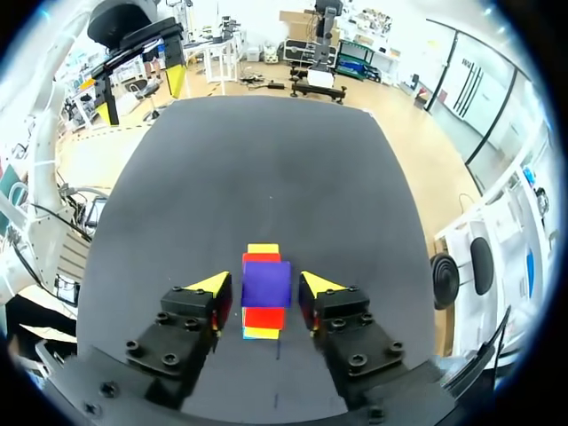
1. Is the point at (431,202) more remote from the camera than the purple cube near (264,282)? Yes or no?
yes
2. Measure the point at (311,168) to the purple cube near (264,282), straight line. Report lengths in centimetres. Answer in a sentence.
Going straight from the point at (311,168) to the purple cube near (264,282) covers 29.4 centimetres.
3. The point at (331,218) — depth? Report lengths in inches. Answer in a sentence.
The z-distance from the camera to the point at (331,218) is 11.9 inches.
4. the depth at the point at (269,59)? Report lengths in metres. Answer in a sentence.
The point at (269,59) lies at roughly 2.643 metres from the camera.
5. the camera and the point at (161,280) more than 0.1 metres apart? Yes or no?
yes
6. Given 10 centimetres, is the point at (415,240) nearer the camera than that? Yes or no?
no
